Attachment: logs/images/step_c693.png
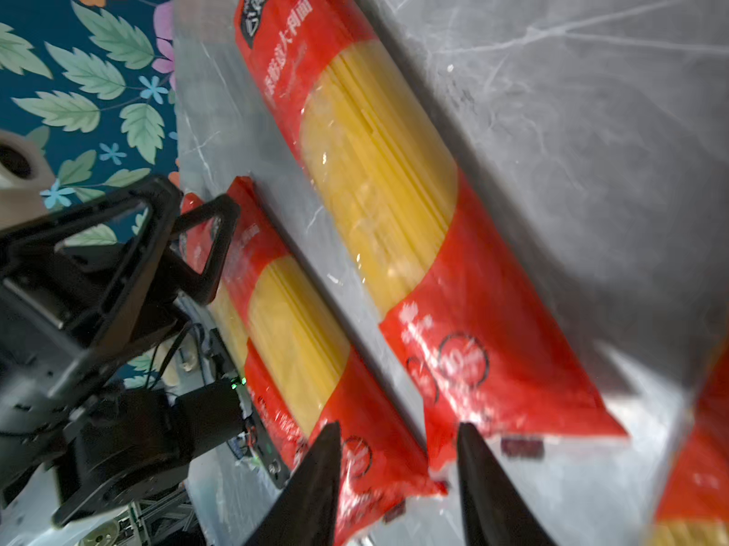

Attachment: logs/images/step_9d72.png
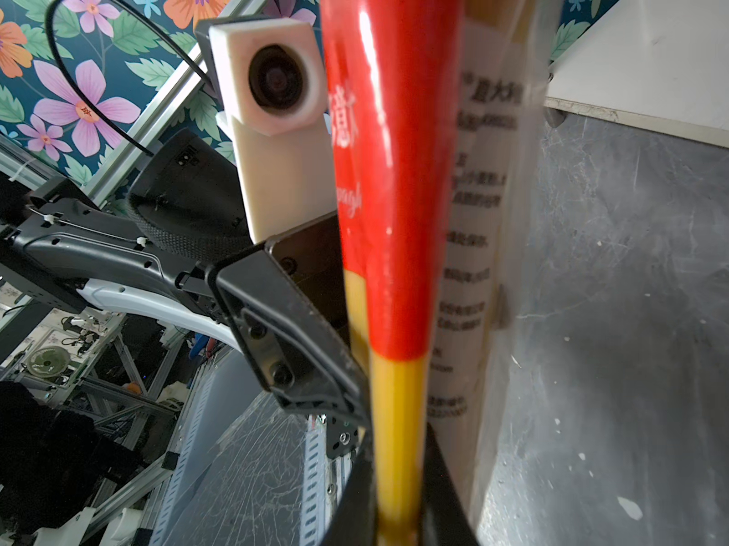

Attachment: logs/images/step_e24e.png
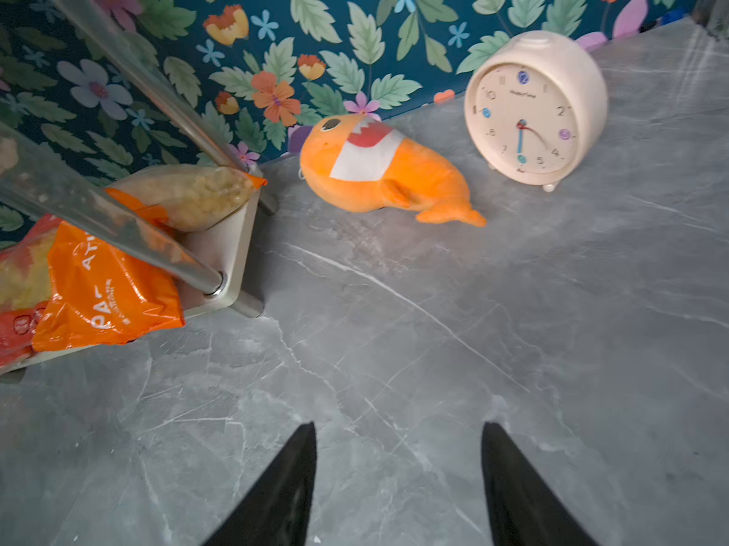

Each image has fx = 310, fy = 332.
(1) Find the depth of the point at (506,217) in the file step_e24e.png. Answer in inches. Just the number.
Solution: 12.0
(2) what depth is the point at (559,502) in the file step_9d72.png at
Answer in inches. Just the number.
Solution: 8.5
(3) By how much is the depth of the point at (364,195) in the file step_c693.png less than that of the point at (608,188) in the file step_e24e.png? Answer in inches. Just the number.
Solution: 5.1
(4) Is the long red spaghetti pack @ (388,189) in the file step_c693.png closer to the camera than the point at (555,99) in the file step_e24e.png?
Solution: yes
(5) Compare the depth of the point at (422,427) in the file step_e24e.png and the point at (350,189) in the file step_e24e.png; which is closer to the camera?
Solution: point at (422,427) in the file step_e24e.png
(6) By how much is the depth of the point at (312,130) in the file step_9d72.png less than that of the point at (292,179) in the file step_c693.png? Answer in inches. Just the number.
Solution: 4.5
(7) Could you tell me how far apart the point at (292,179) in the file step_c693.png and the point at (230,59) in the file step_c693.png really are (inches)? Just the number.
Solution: 5.4
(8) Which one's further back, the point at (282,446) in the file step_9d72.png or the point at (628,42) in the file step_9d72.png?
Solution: point at (282,446) in the file step_9d72.png
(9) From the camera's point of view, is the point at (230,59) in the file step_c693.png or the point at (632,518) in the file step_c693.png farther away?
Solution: point at (230,59) in the file step_c693.png
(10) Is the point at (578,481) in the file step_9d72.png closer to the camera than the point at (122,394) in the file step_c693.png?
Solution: yes
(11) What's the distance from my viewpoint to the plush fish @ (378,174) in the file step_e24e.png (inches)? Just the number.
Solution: 12.7
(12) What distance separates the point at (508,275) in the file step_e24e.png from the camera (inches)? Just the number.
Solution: 11.0
